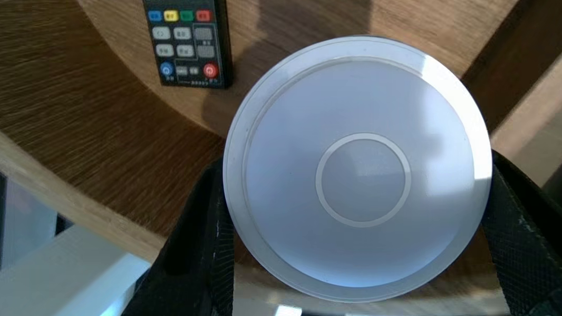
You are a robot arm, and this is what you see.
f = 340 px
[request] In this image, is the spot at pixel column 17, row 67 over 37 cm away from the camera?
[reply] No.
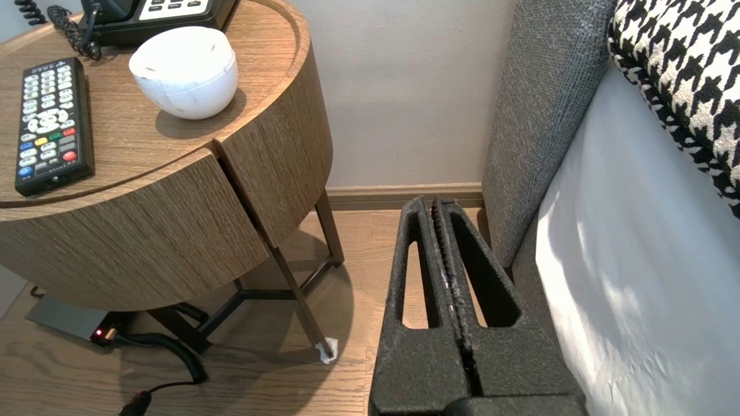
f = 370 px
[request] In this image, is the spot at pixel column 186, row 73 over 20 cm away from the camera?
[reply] Yes.
